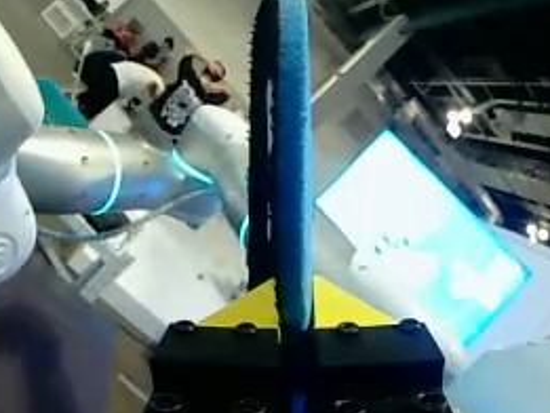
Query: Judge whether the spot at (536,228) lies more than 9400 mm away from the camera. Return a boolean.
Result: False
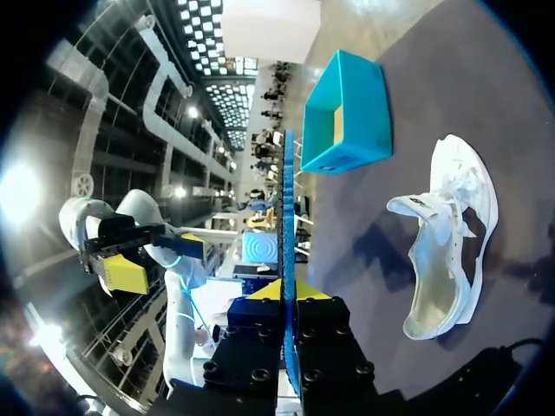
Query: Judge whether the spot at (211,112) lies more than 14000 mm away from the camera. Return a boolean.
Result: False
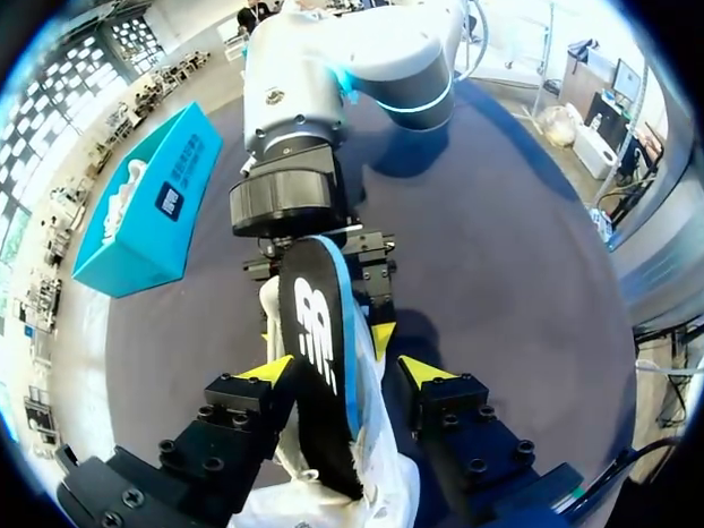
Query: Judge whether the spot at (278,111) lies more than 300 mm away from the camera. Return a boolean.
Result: False
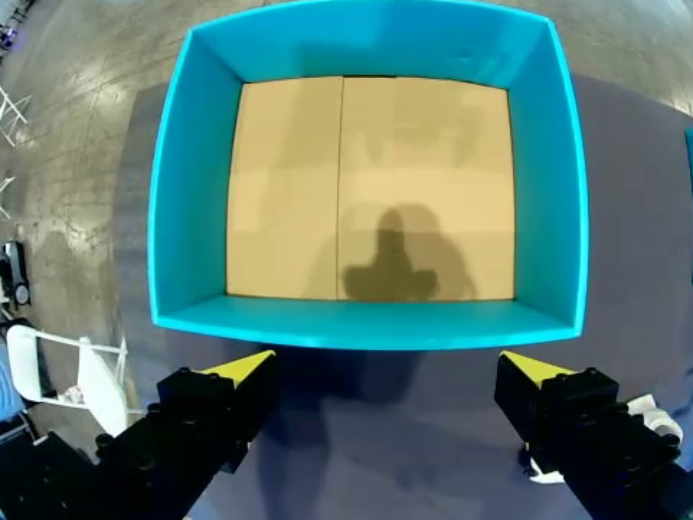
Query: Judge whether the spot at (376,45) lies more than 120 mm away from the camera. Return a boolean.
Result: True
